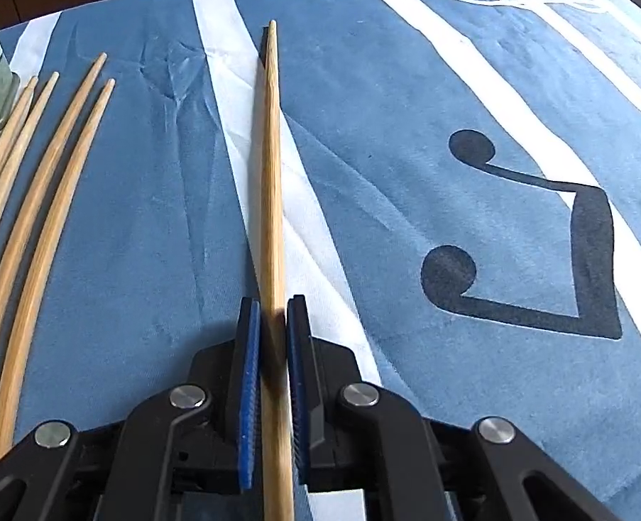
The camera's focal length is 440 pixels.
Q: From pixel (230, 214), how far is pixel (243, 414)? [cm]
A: 9.6
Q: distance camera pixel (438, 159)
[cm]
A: 17.9
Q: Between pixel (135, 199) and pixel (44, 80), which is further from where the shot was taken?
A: pixel (44, 80)
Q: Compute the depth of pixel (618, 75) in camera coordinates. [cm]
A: 24.3
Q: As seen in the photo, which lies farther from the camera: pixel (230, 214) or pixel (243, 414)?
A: pixel (230, 214)
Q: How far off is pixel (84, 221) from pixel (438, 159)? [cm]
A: 14.7
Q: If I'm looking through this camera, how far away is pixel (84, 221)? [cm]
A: 15.1
